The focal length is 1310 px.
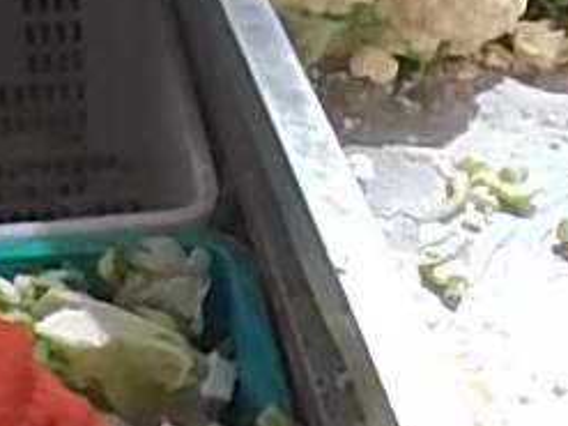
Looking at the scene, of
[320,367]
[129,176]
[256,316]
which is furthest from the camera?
[129,176]

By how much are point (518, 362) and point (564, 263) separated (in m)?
0.101

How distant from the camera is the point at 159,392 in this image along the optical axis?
2.442 feet

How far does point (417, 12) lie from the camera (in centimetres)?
79.6

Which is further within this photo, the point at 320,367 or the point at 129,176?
the point at 129,176

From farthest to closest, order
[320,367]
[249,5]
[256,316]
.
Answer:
[256,316] > [249,5] > [320,367]

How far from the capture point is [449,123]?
809mm

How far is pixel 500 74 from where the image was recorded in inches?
33.92

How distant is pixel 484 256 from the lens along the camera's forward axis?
0.685 m

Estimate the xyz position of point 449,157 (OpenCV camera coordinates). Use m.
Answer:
(0.096, -0.032, 0.756)

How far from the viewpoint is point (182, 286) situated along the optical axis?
84.8 cm

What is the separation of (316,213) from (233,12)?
0.676 ft

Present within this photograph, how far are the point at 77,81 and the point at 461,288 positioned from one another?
2.598ft

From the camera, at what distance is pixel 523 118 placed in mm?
823

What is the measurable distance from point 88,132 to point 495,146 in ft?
2.251

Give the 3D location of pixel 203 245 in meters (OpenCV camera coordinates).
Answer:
(-0.053, 0.021, 0.872)

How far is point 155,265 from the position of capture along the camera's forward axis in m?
0.849

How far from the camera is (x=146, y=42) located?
1321 millimetres

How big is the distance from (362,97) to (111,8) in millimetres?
560

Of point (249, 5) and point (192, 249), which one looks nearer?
point (249, 5)

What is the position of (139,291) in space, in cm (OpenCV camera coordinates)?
(-9.2, 5.0, 85.4)

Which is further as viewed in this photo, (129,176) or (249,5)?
(129,176)

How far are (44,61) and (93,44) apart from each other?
0.056 metres
